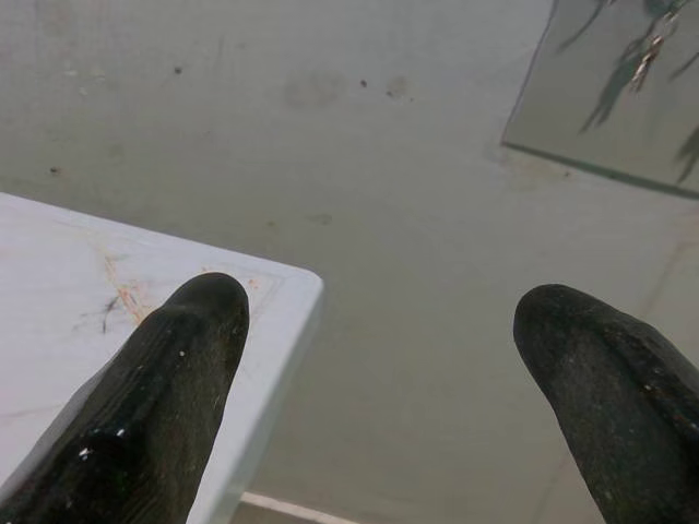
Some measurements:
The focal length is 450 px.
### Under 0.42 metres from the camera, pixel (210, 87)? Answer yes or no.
No

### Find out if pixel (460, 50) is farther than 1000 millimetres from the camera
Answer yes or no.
No

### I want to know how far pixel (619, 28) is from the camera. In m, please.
Approximately 0.474 metres

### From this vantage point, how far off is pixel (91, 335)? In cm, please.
Approximately 26.2 centimetres

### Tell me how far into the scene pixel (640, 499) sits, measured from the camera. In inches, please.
Approximately 2.6 inches

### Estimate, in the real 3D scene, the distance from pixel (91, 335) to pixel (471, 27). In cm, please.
Approximately 47.6 centimetres

